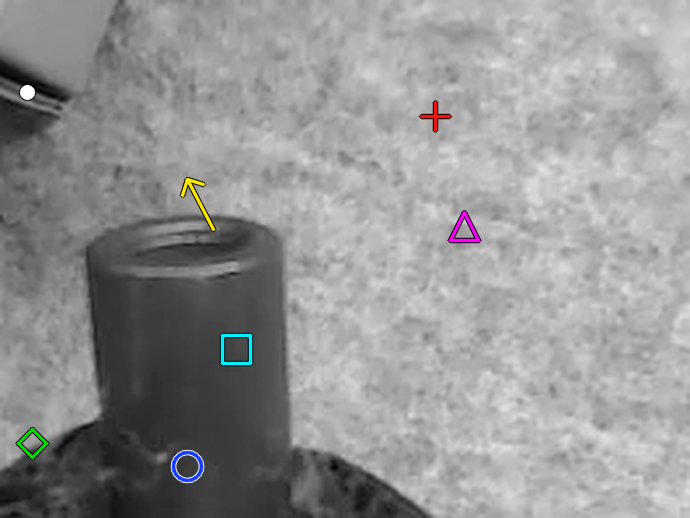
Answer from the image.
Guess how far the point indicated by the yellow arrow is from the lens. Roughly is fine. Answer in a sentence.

The camera is 154 millimetres from the point indicated by the yellow arrow.

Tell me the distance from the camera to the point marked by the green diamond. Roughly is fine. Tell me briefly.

Close to 154 millimetres.

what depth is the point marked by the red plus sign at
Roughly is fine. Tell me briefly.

Approximately 154 millimetres.

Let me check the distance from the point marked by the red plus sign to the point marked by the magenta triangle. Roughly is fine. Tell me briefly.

About 15 millimetres, straight-line.

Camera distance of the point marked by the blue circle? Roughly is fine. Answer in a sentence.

That's 107 millimetres.

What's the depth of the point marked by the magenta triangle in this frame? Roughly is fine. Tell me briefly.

Close to 154 millimetres.

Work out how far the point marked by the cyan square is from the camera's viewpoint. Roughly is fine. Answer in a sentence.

The point marked by the cyan square sits about 105 millimetres away.

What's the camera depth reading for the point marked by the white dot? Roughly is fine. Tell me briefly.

Estimated at 125 millimetres.

